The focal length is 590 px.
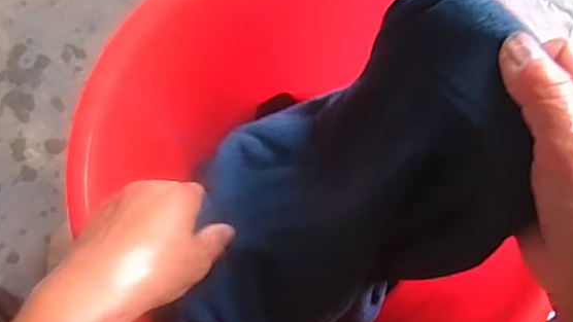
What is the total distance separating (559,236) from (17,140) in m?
0.711

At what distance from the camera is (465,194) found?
267mm

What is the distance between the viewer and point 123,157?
42.9 cm

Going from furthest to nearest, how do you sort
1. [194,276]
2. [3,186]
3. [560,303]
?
1. [3,186]
2. [194,276]
3. [560,303]

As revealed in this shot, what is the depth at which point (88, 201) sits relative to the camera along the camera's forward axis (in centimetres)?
41.0

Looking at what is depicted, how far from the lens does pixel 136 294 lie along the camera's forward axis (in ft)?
1.034

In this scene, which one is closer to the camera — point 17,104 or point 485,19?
point 485,19

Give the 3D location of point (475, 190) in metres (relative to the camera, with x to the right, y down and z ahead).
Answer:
(0.085, 0.014, 0.262)

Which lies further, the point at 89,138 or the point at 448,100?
the point at 89,138

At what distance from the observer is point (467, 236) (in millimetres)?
280

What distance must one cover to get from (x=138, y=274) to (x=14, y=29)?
1.968 feet

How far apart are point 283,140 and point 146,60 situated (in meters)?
0.114

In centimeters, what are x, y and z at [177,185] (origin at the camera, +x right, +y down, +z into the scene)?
(-6.9, 1.6, 37.3)

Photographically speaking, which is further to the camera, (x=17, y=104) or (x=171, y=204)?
(x=17, y=104)

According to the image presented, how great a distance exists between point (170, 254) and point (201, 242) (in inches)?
1.12

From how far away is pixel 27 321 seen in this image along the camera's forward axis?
0.297 m

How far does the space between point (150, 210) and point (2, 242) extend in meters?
0.495

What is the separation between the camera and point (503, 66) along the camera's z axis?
0.243 meters

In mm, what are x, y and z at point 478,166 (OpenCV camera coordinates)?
(85, 2, 256)

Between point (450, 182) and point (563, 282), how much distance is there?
64 mm

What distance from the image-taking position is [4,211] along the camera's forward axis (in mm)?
758

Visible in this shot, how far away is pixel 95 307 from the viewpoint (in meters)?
0.304

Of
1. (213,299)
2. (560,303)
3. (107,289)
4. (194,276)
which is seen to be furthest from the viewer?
(213,299)
